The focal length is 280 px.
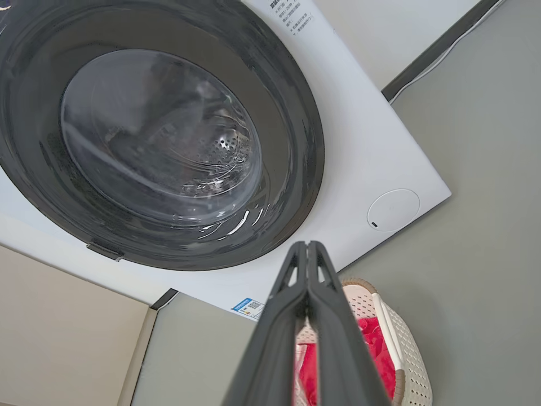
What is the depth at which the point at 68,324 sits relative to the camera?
1.344 meters

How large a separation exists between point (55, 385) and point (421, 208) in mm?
1569

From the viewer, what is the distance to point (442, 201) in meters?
0.563

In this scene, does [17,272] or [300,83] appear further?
[17,272]

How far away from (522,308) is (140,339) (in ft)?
5.537

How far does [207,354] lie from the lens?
1006 mm

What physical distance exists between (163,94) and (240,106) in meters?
0.123

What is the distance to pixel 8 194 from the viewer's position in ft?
1.694

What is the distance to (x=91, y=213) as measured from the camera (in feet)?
1.758

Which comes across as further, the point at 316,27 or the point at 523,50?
the point at 523,50

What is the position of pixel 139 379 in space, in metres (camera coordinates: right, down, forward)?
(-0.660, 0.887, 1.388)

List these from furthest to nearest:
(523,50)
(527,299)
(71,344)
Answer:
1. (71,344)
2. (523,50)
3. (527,299)

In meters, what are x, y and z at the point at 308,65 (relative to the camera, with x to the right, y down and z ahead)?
(0.056, -0.198, 0.411)

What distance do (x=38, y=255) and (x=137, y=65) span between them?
57.09 inches

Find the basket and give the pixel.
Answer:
(410,360)

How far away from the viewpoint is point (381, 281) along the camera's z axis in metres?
0.590

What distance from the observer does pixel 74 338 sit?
4.340 ft

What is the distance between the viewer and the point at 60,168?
19.20 inches
